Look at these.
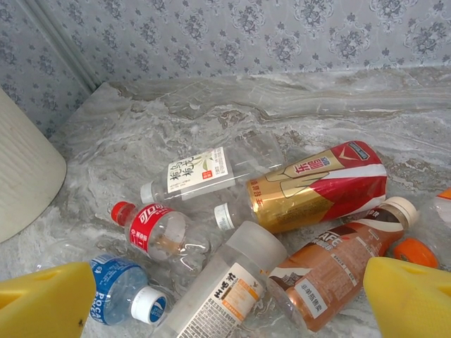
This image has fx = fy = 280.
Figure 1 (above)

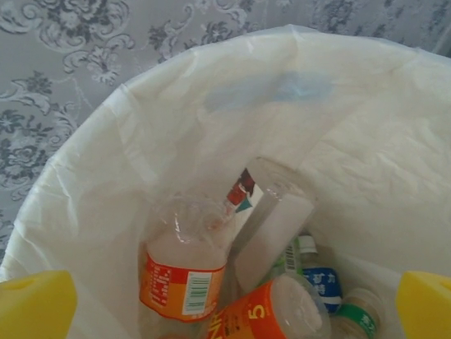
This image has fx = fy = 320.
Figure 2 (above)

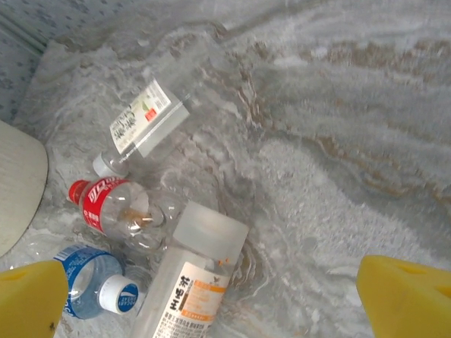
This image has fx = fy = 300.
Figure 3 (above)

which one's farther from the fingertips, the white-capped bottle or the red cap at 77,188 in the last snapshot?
red cap
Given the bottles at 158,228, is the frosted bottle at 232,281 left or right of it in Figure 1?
right
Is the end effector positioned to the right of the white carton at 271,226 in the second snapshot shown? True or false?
False.
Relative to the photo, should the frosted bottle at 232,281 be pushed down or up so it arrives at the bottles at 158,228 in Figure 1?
up
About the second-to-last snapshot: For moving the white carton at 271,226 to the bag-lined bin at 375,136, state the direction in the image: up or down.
up
